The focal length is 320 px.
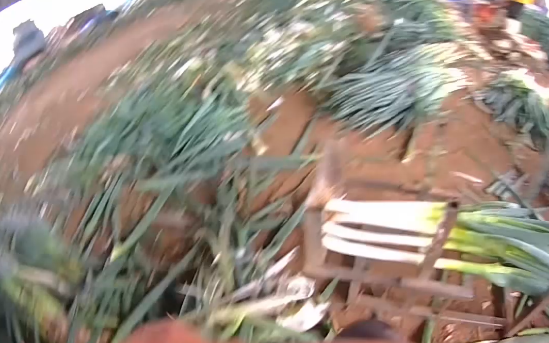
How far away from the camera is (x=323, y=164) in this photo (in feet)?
2.584

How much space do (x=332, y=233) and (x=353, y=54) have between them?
1548mm

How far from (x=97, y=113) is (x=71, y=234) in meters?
1.204

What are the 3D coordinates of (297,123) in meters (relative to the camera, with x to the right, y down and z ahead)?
(0.107, -0.227, 1.476)

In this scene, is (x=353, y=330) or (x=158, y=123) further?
(x=158, y=123)

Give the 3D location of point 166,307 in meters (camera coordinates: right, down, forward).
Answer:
(-0.303, 0.375, 0.794)

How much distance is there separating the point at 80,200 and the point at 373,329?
4.272 ft

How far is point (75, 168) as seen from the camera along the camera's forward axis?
1.476 metres

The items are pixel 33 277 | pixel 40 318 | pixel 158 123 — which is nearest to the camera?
pixel 40 318

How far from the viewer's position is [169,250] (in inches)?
39.89

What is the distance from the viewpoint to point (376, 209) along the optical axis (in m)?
0.716

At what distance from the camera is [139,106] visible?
1.767 m

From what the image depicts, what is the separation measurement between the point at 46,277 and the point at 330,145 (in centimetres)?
101.4

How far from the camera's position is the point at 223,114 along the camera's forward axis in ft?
5.151

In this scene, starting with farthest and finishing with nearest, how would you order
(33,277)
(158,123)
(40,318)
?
(158,123) > (33,277) > (40,318)

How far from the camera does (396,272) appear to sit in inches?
31.91

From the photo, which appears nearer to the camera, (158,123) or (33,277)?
(33,277)

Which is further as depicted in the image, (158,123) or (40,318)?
(158,123)

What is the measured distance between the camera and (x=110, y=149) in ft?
4.880

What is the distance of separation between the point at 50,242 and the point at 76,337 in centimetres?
51.9

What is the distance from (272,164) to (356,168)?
0.333m

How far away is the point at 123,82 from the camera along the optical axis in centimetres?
217.4

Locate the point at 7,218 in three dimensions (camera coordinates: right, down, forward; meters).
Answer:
(-1.319, 0.165, 1.151)
